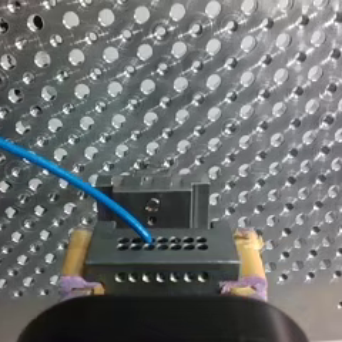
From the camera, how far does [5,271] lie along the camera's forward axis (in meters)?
0.328

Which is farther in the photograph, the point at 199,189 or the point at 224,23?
the point at 224,23

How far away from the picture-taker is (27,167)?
0.967 feet

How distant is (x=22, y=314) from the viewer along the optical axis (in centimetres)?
34.6

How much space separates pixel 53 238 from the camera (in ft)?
1.045

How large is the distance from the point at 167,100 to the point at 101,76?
4.5 cm

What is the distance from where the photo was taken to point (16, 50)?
262 millimetres

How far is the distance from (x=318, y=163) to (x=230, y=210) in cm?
7.1

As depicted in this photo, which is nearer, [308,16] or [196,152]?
[308,16]

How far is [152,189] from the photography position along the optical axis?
0.173 metres

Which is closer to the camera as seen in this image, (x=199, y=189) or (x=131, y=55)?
(x=199, y=189)

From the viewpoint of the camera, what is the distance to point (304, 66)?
276mm

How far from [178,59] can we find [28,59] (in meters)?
0.092

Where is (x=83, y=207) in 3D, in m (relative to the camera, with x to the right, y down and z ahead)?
(-0.063, 0.026, 0.307)

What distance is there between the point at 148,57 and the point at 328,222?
180mm

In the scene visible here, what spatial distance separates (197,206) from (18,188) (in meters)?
0.171

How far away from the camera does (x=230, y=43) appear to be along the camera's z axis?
0.879 feet

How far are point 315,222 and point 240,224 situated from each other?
0.056 metres

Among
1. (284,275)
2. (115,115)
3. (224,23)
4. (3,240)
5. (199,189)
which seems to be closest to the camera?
(199,189)

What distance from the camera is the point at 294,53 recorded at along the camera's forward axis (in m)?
0.273

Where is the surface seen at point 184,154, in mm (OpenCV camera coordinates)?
(9, -11, 296)

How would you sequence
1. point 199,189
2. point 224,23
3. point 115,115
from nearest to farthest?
1. point 199,189
2. point 224,23
3. point 115,115

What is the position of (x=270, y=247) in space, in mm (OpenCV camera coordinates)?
(77, 59, 334)
